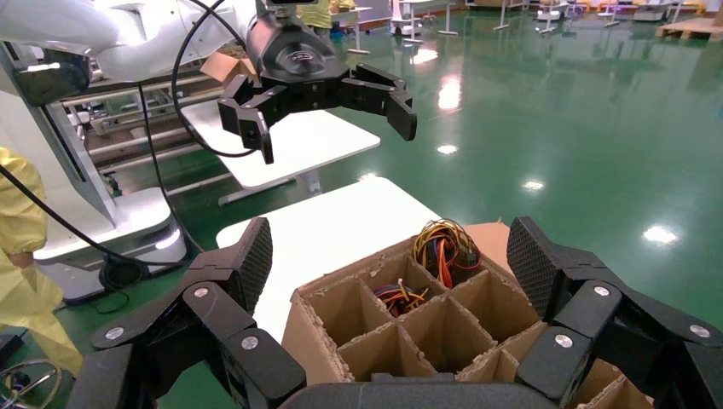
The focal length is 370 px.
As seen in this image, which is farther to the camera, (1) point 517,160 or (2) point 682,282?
(1) point 517,160

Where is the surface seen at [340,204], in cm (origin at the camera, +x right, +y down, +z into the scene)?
(-7.4, -1.1, 116.9)

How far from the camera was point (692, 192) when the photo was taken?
7.185 ft

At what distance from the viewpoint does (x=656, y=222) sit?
1971mm

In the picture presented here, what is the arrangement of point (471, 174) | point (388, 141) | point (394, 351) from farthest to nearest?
point (388, 141)
point (471, 174)
point (394, 351)

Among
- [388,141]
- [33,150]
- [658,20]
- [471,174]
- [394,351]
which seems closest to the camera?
[394,351]

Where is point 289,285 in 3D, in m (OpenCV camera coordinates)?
(-0.178, 0.185, 0.887)

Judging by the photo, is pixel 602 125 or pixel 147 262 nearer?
pixel 147 262

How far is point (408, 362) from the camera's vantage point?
448mm

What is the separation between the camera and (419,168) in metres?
2.615

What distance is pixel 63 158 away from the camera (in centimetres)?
151.2

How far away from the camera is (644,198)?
217.6cm

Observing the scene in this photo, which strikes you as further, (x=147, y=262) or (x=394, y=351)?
(x=147, y=262)

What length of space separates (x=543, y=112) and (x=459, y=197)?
5.700ft

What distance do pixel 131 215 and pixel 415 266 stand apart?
1.784 metres

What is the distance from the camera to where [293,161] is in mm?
1414

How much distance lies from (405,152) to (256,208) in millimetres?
1199

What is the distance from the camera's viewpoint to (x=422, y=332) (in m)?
0.489

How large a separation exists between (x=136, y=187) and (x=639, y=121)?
4.048m

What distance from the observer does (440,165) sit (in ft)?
8.626

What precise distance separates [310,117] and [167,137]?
0.967 metres

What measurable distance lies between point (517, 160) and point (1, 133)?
8.997 feet

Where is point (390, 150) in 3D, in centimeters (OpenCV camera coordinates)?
(20.0, -45.1, 288.7)
